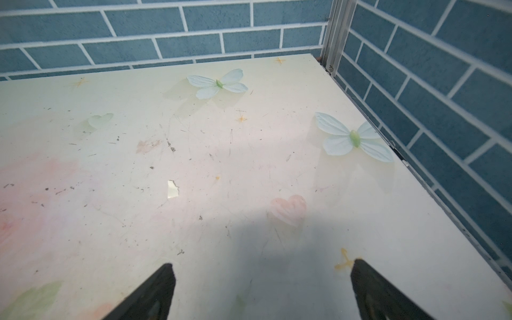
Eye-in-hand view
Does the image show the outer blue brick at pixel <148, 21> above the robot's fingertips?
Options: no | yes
yes
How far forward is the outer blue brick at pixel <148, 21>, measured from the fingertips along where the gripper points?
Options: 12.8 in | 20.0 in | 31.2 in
12.8 in
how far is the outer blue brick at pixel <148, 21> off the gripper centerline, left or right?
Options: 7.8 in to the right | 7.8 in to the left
7.8 in to the left
